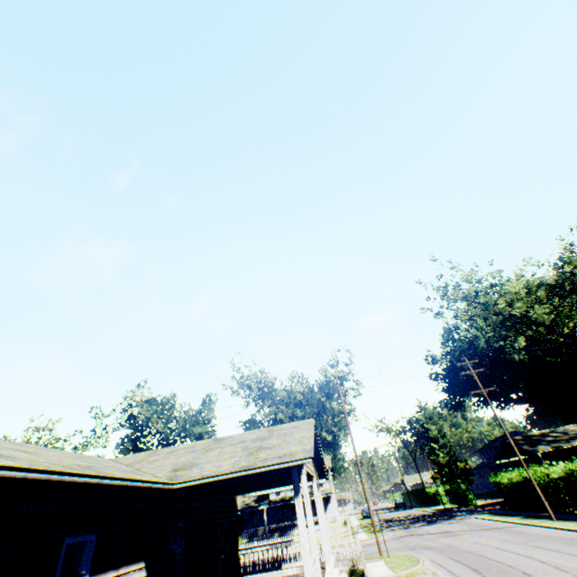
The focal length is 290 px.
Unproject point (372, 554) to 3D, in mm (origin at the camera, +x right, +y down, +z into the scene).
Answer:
(5889, 18613, 20156)

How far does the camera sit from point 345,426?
35000 mm

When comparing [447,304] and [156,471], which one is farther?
[447,304]

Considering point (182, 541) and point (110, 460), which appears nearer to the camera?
point (182, 541)

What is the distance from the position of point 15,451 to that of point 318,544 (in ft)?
107

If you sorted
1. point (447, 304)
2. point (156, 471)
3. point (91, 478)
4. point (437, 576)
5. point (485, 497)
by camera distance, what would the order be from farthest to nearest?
1. point (485, 497)
2. point (447, 304)
3. point (437, 576)
4. point (156, 471)
5. point (91, 478)

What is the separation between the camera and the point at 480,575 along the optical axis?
39.1 feet

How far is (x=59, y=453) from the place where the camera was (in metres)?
10.3

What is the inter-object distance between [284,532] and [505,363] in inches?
2209

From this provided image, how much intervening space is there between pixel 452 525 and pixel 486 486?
50.5 m

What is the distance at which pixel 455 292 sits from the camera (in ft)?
114

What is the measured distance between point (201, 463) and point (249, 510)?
4642 centimetres

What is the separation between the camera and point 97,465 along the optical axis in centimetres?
842

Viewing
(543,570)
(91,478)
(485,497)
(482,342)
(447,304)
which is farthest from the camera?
(482,342)

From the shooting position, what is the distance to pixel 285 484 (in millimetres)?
16391

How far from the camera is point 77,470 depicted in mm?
5906

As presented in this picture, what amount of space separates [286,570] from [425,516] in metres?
42.9

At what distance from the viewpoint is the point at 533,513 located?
79.3 ft

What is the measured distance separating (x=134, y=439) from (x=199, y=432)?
15.8 metres

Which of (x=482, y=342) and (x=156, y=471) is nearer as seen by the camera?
(x=156, y=471)

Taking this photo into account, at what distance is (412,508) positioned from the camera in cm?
5497

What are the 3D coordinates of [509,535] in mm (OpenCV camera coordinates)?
(14109, 15718, 18391)

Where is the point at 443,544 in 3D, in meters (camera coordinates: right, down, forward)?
(10.36, 17.12, 19.33)
